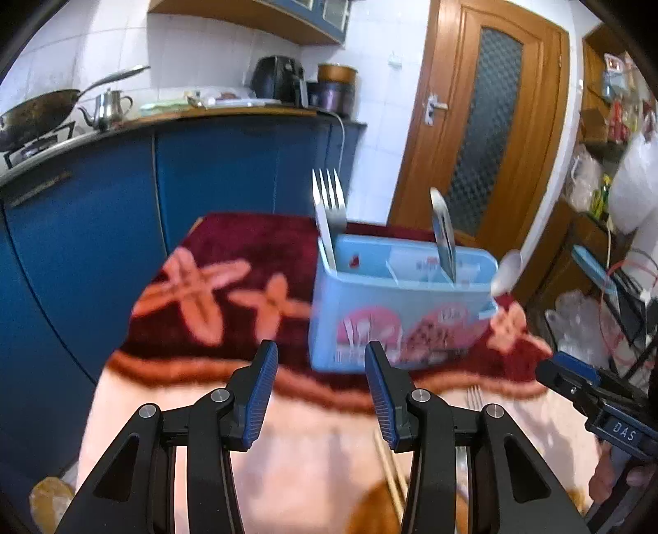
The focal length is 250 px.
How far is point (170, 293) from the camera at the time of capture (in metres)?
0.263

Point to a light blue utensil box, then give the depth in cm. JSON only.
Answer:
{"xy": [395, 312], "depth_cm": 18.4}

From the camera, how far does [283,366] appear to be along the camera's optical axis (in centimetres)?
22.1

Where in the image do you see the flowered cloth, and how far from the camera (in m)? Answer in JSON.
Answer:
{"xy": [214, 288], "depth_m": 0.285}

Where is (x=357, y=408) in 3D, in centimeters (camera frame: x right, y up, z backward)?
(2.8, -10.7, -19.4)

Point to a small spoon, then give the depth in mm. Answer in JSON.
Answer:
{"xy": [508, 271], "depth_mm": 225}

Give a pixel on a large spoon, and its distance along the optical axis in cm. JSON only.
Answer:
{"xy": [442, 230], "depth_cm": 22.0}

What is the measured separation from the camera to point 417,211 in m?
1.344

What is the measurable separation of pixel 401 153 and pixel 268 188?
34.68 inches

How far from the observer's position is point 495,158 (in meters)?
1.008

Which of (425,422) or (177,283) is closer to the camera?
(425,422)

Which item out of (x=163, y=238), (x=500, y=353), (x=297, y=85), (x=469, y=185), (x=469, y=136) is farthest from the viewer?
(x=469, y=185)

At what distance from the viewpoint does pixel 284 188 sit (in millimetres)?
953

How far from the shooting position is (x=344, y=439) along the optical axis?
0.560ft

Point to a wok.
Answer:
(37, 111)

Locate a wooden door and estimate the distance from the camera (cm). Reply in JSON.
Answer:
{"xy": [485, 123], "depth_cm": 92.7}

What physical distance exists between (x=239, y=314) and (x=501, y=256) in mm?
1530

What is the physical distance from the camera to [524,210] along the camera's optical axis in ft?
3.462

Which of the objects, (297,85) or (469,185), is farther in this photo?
(469,185)

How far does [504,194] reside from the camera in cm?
108.1

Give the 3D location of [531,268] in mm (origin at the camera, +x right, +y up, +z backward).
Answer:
(1145, 71, -1049)

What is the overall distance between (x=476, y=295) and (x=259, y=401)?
184 millimetres

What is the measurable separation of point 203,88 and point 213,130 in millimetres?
597
